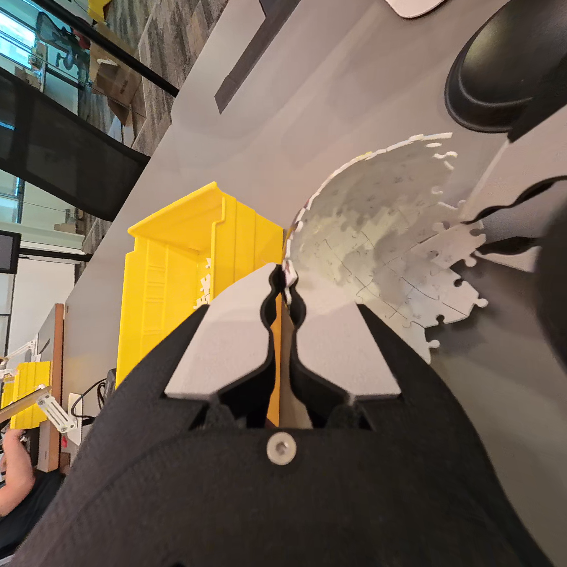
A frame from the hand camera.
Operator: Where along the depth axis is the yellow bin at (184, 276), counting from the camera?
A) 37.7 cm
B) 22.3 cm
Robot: A) 37.7 cm
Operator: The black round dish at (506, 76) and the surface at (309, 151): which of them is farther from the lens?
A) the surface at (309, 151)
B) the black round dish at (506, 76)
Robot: A) the surface at (309, 151)
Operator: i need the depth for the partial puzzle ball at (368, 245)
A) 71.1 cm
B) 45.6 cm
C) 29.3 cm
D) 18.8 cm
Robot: D) 18.8 cm
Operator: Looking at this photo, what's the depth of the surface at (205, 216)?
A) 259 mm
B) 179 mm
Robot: A) 259 mm
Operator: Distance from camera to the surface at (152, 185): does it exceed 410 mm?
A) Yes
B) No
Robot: A) Yes
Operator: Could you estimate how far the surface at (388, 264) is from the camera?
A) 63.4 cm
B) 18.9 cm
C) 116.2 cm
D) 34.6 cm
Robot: B) 18.9 cm
